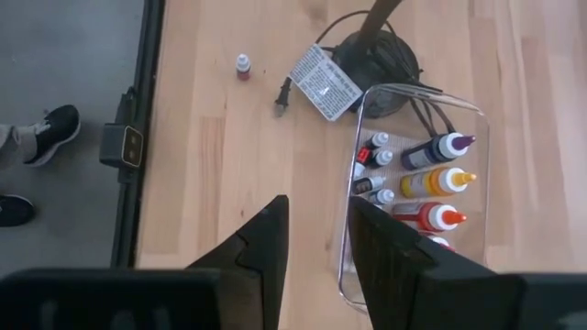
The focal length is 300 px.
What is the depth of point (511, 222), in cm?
43.5
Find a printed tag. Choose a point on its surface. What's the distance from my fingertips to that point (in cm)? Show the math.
Where the fingertips would meet: pixel (320, 215), depth ≈ 10.9 cm
Printed tag: pixel (316, 74), depth ≈ 39.8 cm
Ahead = object depth - fingertip depth = 39.8 - 10.9 = 28.9 cm
Right of the fingertips ≈ 2.4 cm
Down from the fingertips ≈ -13.9 cm
Straight-line distance = sqrt(ahead^2 + right^2 + down^2) = sqrt(28.9^2 + 2.4^2 + (-13.9)^2) = 32.2 cm
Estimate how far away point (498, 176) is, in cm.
44.5
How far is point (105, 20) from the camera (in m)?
1.291
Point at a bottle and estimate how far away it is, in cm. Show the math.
Position in the image: (445, 148)
Edge pixels: (434, 136), (441, 162)
Size in the image = sqrt((441 - 434)^2 + (162 - 136)^2) = 27 px
True size ≈ 3.1 cm
Distance from the camera = focal length * true size / size in the image = 300 * 3.1 / 27 = 34.4 cm
